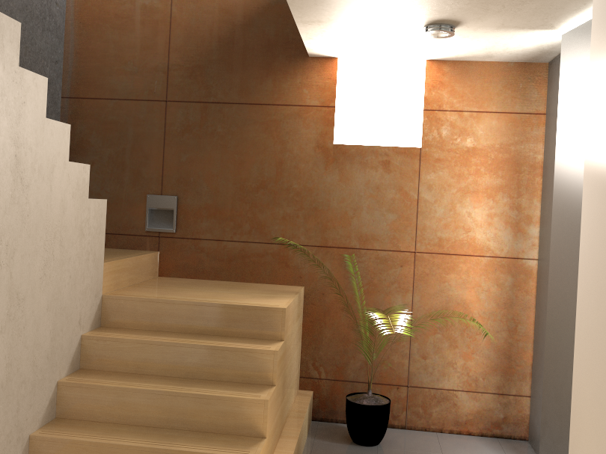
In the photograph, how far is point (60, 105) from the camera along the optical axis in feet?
15.6

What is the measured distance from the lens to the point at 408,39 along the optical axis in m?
3.98

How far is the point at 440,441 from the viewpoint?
4392mm

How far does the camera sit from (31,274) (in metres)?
2.94

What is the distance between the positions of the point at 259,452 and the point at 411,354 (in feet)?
6.07

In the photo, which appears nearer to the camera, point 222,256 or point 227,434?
point 227,434

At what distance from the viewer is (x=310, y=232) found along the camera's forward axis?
462 cm

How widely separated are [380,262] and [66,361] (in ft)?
7.08

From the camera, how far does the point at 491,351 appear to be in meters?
4.51

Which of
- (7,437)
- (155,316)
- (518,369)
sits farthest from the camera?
(518,369)

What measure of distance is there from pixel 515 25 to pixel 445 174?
1.20 meters

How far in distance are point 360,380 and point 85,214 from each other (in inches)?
87.5

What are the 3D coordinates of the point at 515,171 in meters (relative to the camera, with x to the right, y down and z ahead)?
(1.43, -0.37, 4.47)

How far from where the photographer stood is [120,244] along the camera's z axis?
4759 mm

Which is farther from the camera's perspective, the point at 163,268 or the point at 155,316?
the point at 163,268

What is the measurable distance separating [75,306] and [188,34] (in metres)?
2.21

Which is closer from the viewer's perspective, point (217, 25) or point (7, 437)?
point (7, 437)

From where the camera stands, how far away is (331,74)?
15.0 ft

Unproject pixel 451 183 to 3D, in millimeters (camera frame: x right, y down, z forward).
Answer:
(1005, -295, 4509)

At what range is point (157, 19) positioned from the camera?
4684mm

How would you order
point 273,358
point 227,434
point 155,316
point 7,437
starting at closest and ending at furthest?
point 7,437 < point 227,434 < point 273,358 < point 155,316

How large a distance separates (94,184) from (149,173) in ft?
1.37

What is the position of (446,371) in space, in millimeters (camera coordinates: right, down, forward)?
(970, 977, 4550)
